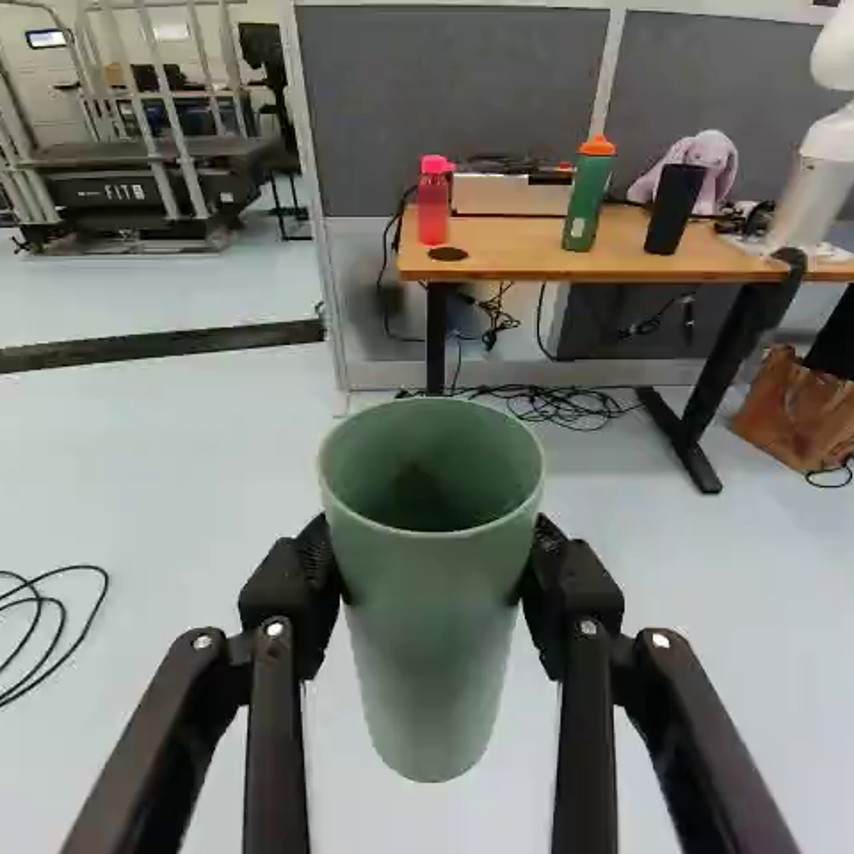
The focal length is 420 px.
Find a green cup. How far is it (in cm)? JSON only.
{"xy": [435, 623], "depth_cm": 13.5}
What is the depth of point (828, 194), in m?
0.847
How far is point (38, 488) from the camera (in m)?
1.294
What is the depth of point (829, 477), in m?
1.380
